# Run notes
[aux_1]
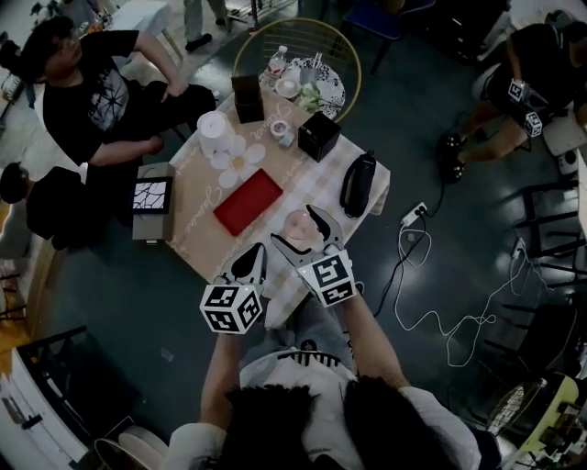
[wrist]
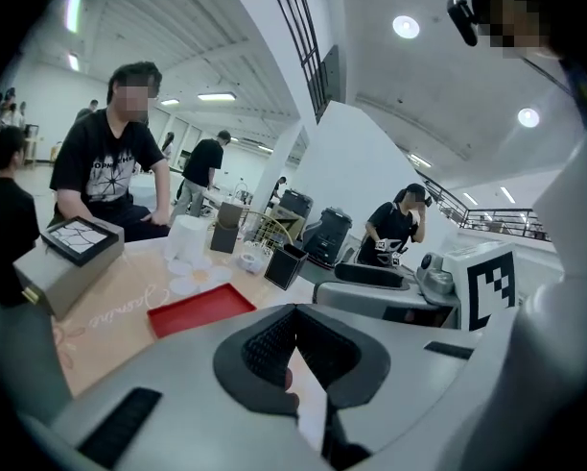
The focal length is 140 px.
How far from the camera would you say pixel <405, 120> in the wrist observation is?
291 cm
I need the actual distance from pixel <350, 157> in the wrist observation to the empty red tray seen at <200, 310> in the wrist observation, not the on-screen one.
349 cm
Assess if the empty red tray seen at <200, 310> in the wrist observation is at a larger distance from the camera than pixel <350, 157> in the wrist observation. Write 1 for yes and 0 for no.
0
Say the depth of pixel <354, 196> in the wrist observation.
291 cm
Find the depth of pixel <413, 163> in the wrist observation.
380 cm
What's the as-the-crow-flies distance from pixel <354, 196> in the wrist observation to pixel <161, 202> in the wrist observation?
313 cm
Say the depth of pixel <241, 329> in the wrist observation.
7 cm
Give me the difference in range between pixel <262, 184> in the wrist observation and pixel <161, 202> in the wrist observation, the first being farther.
202 cm
